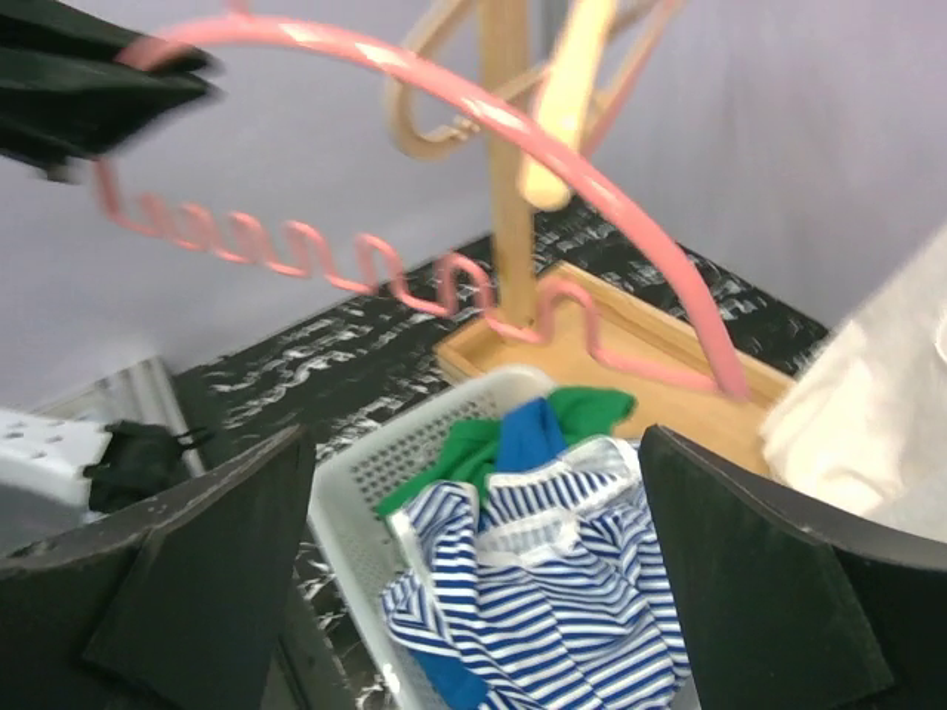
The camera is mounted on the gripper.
Operator: To the gripper's fingertips, which is closer: the blue-and-white striped garment at [551, 602] or the white basket at [349, 484]?
Robot: the blue-and-white striped garment
Operator: Do the gripper's fingertips sit more than 20 cm away from the plain blue garment at [530, 435], measured in a straight line? Return a boolean.
Robot: true
Operator: Would the green garment at [586, 410] be too far for the gripper if its fingertips can move just 63 cm? Return a boolean.
Robot: false
